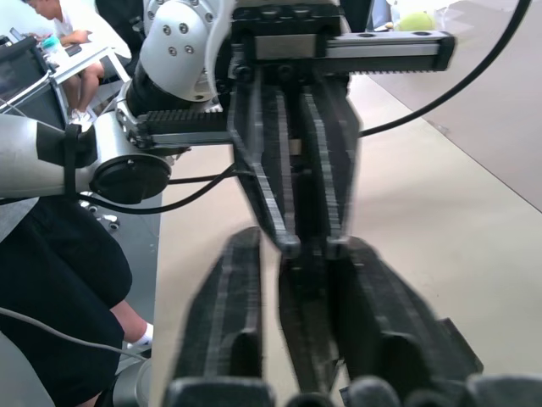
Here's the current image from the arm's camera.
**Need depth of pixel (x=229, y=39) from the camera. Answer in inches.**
The depth is 4.6 in.

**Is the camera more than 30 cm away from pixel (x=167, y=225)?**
yes

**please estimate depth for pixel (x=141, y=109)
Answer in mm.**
Maybe 236 mm.

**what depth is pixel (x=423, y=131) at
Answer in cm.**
41.7 cm, roughly.

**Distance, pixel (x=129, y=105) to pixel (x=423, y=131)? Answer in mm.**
That's roughly 343 mm.

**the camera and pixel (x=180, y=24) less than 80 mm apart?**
no

